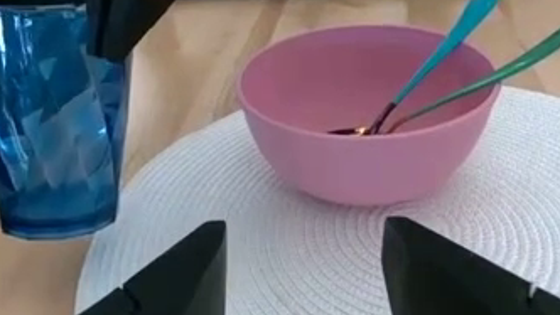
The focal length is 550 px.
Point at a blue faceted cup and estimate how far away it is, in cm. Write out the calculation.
Position in the image: (48, 91)
Edges: (32, 8), (80, 234)
Span in the image = sqrt((80 - 32)**2 + (234 - 8)**2) = 231 px
True span ~ 11.3 cm
Depth = focal length * true span / span in the image = 550 * 11.3 / 231 = 26.9 cm
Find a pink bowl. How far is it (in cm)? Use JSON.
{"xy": [317, 85], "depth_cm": 37.8}
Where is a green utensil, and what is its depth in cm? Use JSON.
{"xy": [538, 53], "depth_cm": 27.2}
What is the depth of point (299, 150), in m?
0.281
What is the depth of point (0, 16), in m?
0.237
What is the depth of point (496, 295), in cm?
7.1
